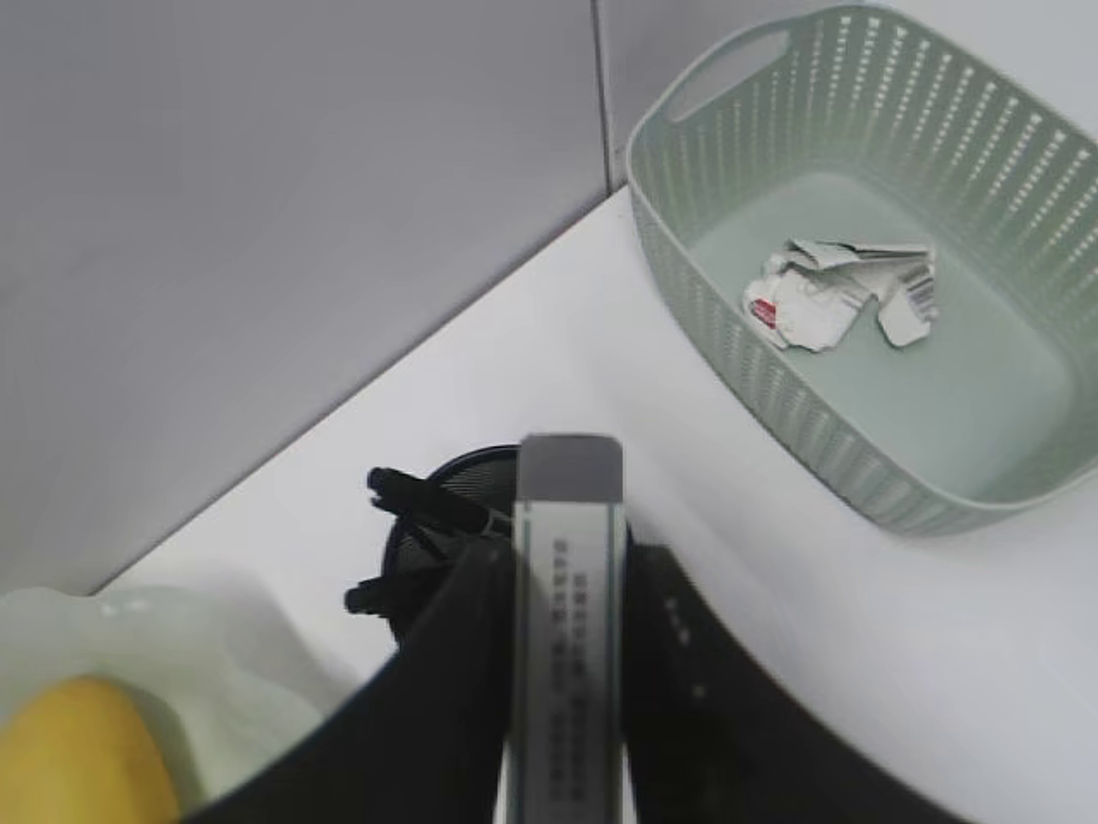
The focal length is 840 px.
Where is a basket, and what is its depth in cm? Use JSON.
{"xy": [870, 133], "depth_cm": 40.9}
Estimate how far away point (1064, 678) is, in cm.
32.8
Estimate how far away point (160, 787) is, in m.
0.317
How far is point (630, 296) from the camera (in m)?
0.419
